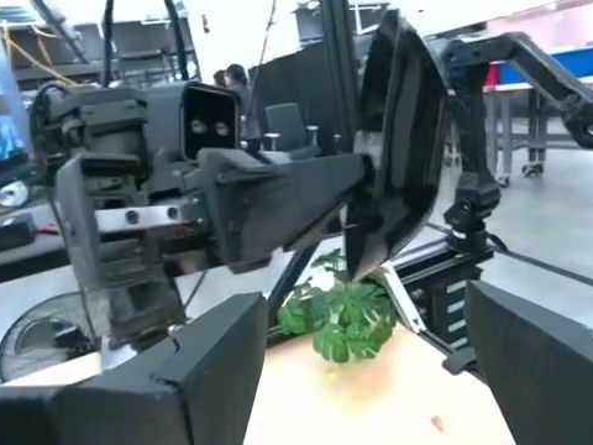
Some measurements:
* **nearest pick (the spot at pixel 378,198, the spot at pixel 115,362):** the spot at pixel 378,198
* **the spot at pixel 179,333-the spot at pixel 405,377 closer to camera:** the spot at pixel 179,333
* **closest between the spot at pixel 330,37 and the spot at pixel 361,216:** the spot at pixel 361,216
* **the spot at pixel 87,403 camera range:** 4.1 centimeters
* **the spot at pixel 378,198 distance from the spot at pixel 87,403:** 15.0 centimeters
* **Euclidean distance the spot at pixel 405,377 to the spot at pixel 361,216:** 39.0 centimeters
